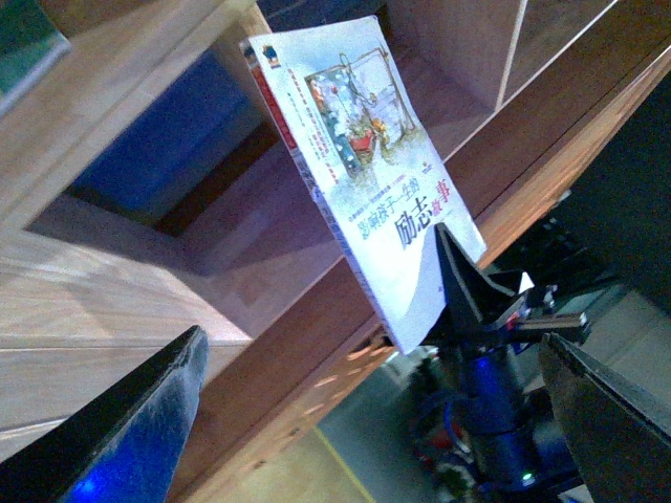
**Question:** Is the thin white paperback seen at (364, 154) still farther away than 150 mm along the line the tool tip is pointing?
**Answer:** Yes.

